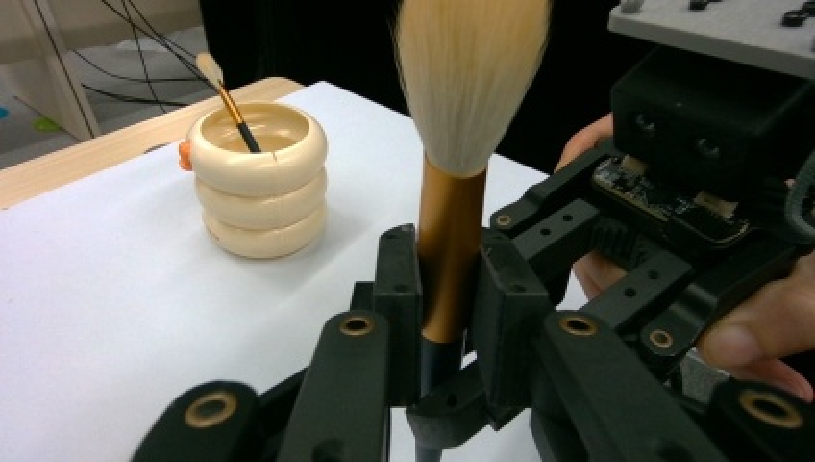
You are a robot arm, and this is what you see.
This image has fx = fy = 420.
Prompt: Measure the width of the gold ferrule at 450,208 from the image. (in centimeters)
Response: Roughly 1.3 cm.

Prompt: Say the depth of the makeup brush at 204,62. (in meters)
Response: Roughly 0.305 m.

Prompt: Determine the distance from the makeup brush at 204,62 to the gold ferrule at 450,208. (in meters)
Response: Roughly 0.296 m.

